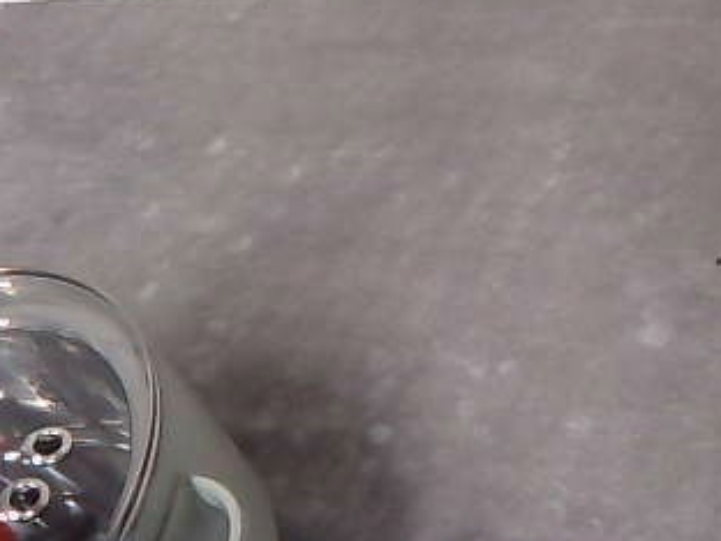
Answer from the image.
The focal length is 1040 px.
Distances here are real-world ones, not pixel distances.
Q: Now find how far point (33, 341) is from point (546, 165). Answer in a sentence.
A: Between point (546, 165) and point (33, 341), the distance is 31.2 centimetres.
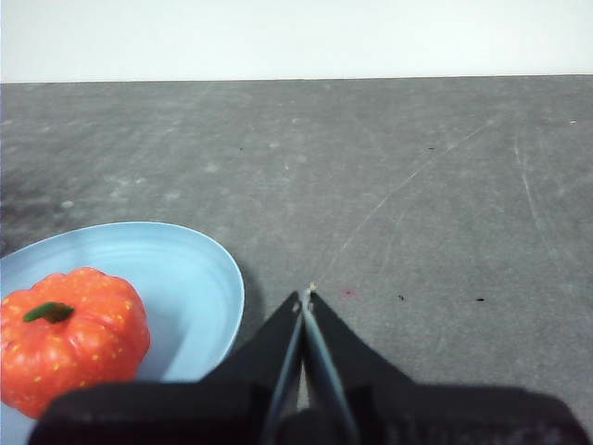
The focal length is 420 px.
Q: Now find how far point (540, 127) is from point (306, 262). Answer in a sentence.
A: Between point (306, 262) and point (540, 127), the distance is 38.0 centimetres.
